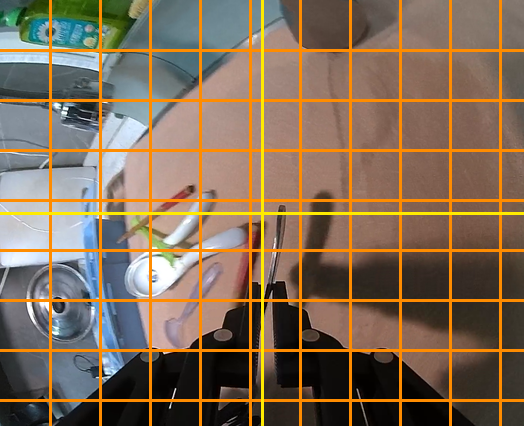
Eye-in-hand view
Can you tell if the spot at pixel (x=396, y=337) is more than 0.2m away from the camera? no
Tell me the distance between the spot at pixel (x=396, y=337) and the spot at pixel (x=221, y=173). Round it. 0.15m
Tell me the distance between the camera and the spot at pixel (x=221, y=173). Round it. 0.17m
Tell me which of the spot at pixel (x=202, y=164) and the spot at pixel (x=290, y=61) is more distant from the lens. the spot at pixel (x=202, y=164)
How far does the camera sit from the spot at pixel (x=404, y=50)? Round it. 0.08m
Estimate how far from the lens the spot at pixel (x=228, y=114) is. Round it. 0.17m
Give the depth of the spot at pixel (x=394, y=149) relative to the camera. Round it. 0.10m
